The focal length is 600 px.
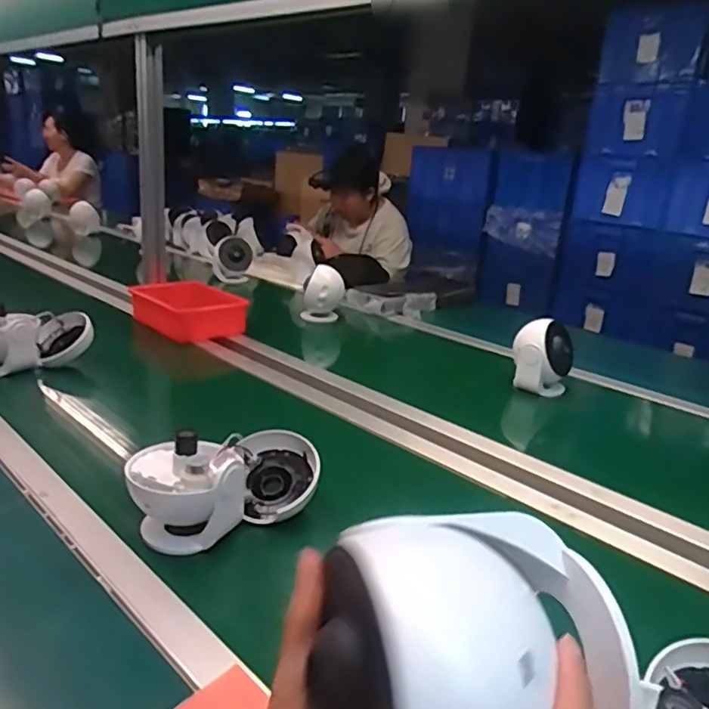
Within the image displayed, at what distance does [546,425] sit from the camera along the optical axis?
3.773 ft

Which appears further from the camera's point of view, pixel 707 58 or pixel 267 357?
pixel 707 58

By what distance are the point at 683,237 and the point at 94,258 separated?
96.43 inches

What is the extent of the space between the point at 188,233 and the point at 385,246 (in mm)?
739

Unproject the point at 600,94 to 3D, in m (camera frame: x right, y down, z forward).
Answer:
(1.006, -1.062, 2.450)

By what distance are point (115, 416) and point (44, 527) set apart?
0.48 metres

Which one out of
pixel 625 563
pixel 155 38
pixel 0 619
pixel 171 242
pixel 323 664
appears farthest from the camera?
pixel 171 242

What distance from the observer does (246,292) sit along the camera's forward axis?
2.05 meters

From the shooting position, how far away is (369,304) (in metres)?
1.60

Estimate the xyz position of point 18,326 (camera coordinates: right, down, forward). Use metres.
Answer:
(-0.575, -0.048, 1.024)

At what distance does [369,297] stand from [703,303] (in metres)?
1.54

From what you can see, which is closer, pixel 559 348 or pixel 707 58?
pixel 559 348

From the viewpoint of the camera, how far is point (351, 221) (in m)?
2.19

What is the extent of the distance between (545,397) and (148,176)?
0.96 meters

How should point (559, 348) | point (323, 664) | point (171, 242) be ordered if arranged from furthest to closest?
1. point (171, 242)
2. point (559, 348)
3. point (323, 664)

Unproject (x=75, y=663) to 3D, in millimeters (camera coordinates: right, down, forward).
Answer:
(-221, 244, 474)

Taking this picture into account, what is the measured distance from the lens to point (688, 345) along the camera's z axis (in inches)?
94.68

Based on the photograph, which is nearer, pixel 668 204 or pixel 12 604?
pixel 12 604

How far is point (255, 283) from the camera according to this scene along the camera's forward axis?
2134 millimetres

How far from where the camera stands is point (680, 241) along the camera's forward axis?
2395mm

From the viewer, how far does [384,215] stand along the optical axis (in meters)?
2.21

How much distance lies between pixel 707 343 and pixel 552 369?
1.60 meters

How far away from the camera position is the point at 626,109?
8.062 ft
